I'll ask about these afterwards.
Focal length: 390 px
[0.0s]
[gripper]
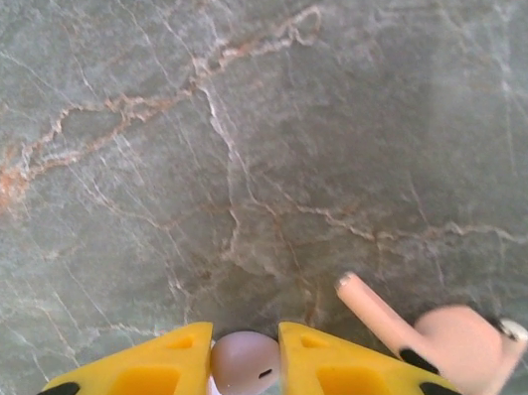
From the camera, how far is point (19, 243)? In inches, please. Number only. 4.1
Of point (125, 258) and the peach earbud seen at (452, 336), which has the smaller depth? peach earbud seen at (452, 336)
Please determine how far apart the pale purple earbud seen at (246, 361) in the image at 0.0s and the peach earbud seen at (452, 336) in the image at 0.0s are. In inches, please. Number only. 1.7
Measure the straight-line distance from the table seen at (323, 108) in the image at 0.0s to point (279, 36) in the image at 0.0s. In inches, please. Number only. 0.6
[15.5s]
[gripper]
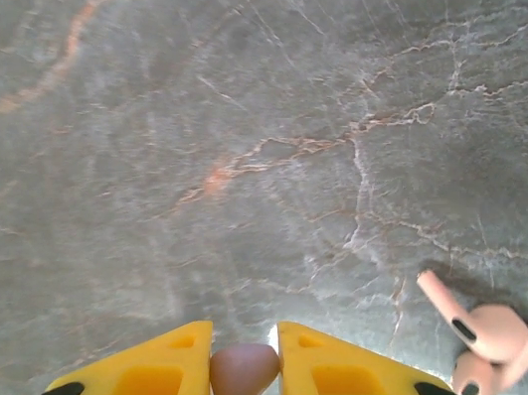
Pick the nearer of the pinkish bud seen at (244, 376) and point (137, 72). pinkish bud seen at (244, 376)
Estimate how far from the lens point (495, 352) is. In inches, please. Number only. 4.5
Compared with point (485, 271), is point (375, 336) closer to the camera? No.
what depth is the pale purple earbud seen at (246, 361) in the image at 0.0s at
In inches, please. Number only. 3.3
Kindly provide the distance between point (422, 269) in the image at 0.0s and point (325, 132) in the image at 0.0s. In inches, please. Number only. 1.4
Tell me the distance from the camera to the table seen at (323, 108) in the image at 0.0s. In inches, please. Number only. 3.0
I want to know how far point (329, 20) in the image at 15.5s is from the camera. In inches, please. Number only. 5.3
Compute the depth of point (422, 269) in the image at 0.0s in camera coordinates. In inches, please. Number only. 3.3
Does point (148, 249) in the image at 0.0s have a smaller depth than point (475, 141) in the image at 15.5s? Yes.
